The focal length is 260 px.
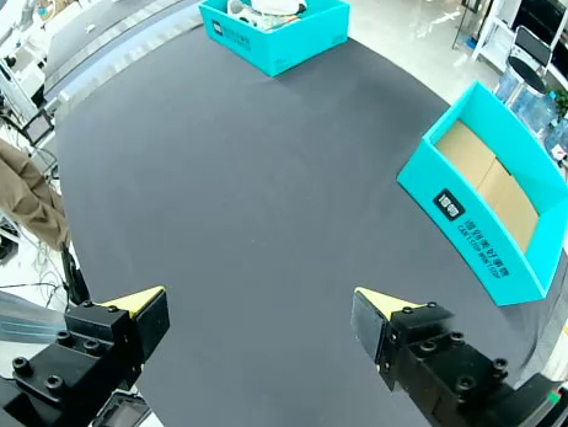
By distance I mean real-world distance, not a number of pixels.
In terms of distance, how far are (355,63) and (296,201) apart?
450mm

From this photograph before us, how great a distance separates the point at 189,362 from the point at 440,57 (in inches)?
106.26

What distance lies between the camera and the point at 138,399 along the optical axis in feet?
1.990

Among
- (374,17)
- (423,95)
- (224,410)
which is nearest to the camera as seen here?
(224,410)

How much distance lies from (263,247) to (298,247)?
60 millimetres

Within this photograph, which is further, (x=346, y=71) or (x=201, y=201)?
(x=346, y=71)

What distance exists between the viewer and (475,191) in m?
0.322

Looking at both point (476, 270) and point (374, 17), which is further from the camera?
point (374, 17)

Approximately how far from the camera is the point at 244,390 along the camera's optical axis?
365mm

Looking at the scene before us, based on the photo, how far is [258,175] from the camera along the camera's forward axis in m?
0.503

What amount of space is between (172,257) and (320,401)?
0.377 meters

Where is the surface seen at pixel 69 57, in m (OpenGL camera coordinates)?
(-1.180, 0.860, -0.857)

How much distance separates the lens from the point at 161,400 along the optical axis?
0.353m

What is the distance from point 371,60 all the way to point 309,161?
404 mm

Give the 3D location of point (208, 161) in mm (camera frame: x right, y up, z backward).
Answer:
(-159, 109, -521)

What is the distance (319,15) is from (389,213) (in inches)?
19.97

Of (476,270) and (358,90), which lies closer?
(476,270)

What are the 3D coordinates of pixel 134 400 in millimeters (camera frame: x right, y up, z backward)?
(-479, -647, -591)

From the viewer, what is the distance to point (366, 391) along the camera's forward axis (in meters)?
0.353

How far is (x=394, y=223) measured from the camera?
1.491 feet

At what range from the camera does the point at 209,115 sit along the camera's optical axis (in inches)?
22.42

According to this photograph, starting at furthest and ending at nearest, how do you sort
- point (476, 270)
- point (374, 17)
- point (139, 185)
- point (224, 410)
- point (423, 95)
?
1. point (374, 17)
2. point (423, 95)
3. point (139, 185)
4. point (476, 270)
5. point (224, 410)

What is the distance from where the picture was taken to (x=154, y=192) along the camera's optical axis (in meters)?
0.504
